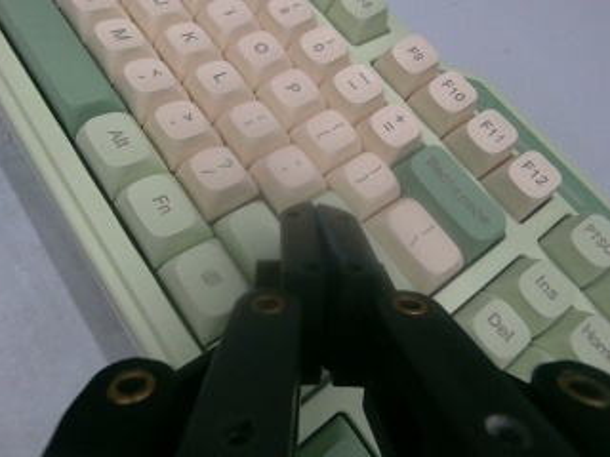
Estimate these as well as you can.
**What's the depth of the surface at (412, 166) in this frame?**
The depth is 12.7 cm.

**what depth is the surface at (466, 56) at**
The camera is 22.3 cm from the surface at (466, 56).

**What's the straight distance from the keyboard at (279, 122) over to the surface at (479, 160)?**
They're about 6.6 cm apart.

